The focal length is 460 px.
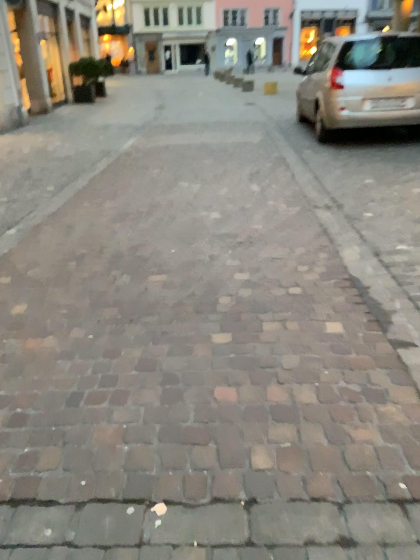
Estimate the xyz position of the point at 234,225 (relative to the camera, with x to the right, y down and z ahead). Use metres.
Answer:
(0.22, -0.42, 4.04)

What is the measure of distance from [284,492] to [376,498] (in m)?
0.29

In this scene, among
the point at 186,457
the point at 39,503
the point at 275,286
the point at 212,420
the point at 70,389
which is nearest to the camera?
the point at 39,503

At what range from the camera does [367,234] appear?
3.75 m

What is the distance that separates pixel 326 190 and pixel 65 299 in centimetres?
305

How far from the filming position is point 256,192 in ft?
15.7

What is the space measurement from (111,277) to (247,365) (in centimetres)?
135

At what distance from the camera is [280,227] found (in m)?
3.97

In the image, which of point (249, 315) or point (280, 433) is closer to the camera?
point (280, 433)

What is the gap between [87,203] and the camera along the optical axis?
4.81 m

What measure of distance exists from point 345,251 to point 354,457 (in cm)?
204

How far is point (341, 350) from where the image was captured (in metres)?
2.26

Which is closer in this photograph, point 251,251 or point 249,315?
point 249,315

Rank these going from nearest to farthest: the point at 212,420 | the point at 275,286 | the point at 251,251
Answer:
the point at 212,420, the point at 275,286, the point at 251,251

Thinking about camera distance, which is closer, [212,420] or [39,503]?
[39,503]

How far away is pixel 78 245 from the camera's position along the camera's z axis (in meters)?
3.82

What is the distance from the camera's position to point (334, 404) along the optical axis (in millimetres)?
1888

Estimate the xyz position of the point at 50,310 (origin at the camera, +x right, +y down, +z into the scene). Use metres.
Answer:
(-0.95, 0.22, 2.77)

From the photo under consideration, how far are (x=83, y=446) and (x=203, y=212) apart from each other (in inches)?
115

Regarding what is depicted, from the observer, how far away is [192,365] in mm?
2180

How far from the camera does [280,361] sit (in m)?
2.19

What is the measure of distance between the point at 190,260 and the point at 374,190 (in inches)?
95.8

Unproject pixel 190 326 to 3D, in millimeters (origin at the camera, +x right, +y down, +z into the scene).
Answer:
(-101, 281, 2510)
